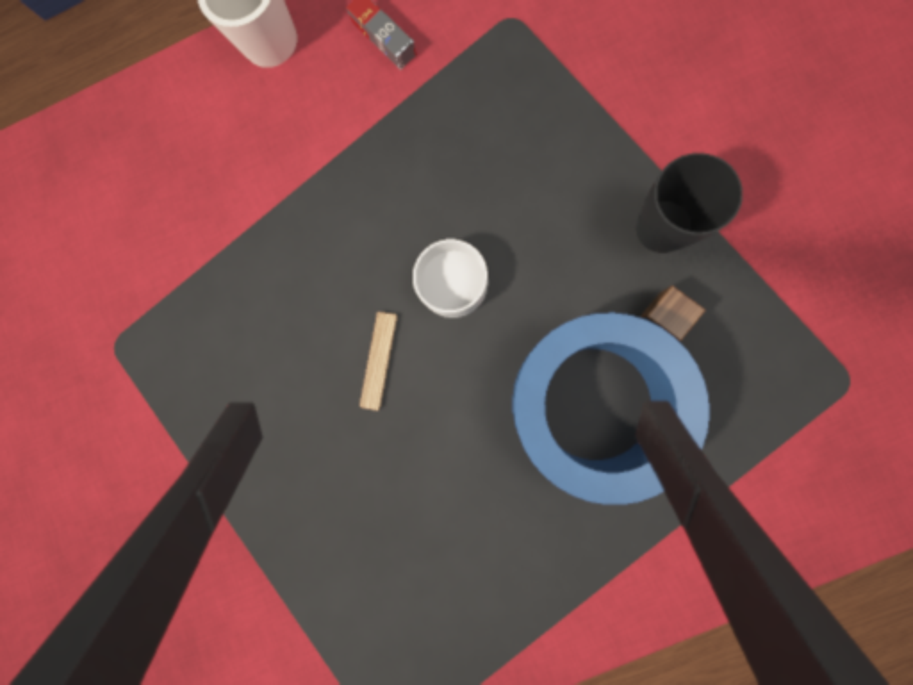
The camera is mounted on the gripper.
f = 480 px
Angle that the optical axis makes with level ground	83°
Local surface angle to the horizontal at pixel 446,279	0°
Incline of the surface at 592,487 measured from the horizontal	0°
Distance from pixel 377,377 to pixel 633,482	17.9 cm
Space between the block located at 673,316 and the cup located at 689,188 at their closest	2.4 cm
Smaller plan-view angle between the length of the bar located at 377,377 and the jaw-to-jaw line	80°
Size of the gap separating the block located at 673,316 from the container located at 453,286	10.5 cm
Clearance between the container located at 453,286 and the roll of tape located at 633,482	4.9 cm
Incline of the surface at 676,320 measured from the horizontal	0°
